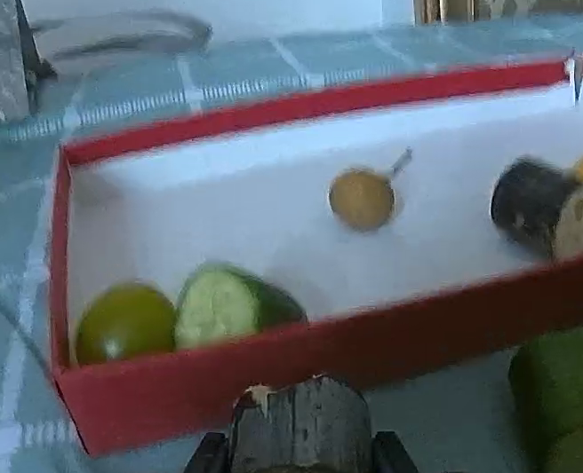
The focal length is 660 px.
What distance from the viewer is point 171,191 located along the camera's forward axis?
1.088 ft

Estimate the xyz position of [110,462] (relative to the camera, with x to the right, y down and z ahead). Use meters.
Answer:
(-0.053, 0.065, 0.179)

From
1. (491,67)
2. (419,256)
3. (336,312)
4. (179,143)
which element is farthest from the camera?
(491,67)

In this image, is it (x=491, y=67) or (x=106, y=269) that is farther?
(x=491, y=67)

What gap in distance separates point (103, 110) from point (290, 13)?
1.278 ft

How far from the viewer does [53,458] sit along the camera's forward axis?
183 millimetres

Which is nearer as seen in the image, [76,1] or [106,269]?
[106,269]

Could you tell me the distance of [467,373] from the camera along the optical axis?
0.200 meters

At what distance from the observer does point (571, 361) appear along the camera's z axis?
6.32 inches

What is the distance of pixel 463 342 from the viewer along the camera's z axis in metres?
0.199

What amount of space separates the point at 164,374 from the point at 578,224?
167 millimetres

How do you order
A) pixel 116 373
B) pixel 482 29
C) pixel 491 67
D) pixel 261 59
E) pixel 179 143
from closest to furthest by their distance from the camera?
pixel 116 373, pixel 179 143, pixel 491 67, pixel 261 59, pixel 482 29

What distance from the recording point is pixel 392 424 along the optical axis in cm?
18.6

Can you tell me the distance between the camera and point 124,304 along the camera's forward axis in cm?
19.3

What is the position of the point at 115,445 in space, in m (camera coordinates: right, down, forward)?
(-0.051, 0.059, 0.179)

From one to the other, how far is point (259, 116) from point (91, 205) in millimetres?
98

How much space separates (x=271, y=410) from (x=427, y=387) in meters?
0.078

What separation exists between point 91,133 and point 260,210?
18.8cm

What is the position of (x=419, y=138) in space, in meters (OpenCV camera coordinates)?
(0.071, -0.055, 0.364)

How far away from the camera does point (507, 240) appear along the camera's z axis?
0.268 meters

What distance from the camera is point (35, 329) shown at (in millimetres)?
244

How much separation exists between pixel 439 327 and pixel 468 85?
0.225 metres

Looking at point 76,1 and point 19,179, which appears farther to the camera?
point 76,1
